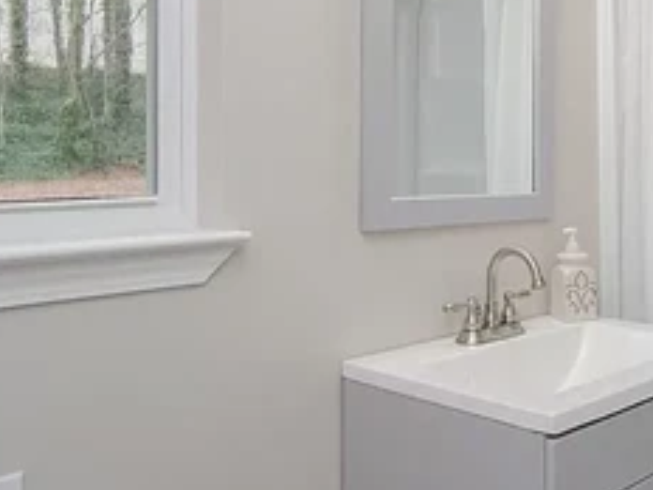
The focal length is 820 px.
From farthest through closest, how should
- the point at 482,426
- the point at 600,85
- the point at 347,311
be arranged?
the point at 600,85
the point at 347,311
the point at 482,426

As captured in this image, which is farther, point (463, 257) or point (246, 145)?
point (463, 257)

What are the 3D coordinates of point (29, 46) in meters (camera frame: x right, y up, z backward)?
(-0.42, 0.31, -1.37)

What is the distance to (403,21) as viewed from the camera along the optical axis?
5.35ft

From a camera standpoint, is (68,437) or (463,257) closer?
(68,437)

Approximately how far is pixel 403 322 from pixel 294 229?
33 cm

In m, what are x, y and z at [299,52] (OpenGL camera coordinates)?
(-0.04, 0.34, -1.49)

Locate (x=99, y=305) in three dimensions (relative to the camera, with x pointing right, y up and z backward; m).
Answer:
(-0.31, -0.08, -1.35)

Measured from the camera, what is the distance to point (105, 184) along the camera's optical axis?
1.45 metres

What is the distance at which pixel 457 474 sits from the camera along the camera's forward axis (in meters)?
1.37

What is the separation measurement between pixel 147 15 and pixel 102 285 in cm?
45

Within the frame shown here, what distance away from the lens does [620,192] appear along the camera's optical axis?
6.21 feet

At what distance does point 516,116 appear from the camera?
1.87 metres

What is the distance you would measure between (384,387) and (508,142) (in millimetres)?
673

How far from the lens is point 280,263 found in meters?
1.52

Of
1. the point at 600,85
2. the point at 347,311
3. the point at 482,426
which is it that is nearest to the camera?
the point at 482,426

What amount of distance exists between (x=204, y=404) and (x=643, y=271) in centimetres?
104

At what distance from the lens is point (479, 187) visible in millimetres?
1815

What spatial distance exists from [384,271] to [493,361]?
29 cm

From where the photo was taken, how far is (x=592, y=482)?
128 cm

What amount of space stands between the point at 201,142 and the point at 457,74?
0.59 m

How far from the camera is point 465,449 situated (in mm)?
1348

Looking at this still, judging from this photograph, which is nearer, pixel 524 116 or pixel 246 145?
pixel 246 145
